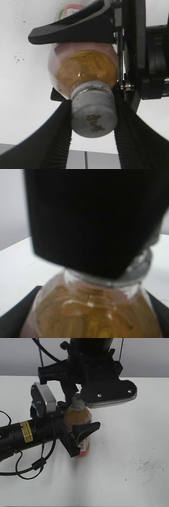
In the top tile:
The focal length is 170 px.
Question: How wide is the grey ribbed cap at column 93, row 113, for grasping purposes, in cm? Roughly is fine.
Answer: 3

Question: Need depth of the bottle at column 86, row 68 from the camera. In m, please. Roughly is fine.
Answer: 0.12

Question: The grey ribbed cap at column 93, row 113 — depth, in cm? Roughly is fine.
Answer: 10

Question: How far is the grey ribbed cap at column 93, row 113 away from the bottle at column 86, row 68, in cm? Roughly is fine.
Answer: 4

